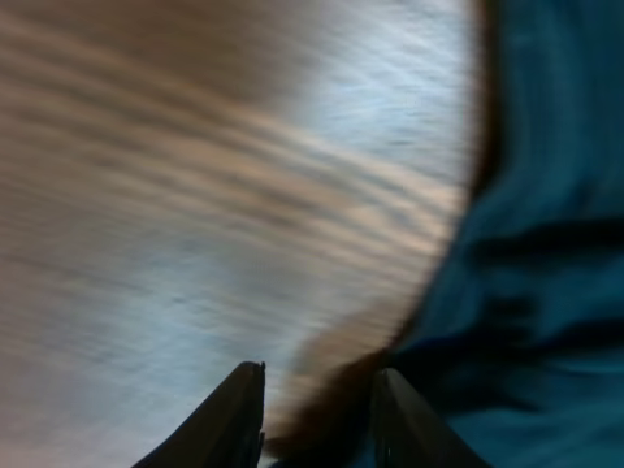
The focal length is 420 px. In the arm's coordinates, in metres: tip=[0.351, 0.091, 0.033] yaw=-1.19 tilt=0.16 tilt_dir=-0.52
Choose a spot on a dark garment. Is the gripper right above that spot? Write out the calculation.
Dark garment: pixel (567, 355)
Where the gripper would land: (302, 295)
Error right in the image ~ 0.097 m
Error up in the image ~ -0.029 m
Image right, in the arm's axes = (cos(yaw), sin(yaw)) = (cos(-1.19), sin(-1.19)) = (0.372, -0.928)
Image up, in the arm's axes = (-sin(yaw), cos(yaw)) = (0.928, 0.372)
Move = error right * image right + error up * image up = 0.097 * (0.372, -0.928) + (-0.029) * (0.928, 0.372) = (0.009, -0.101) m
Goal = tip + move = (0.351, 0.091) + (0.009, -0.101) = (0.360, -0.010) m
Distance to move = sqrt(0.009**2 + (-0.101)**2) = 0.101 m
Lined up (within 0.02 m)? 0.101 >= 0.02, so no
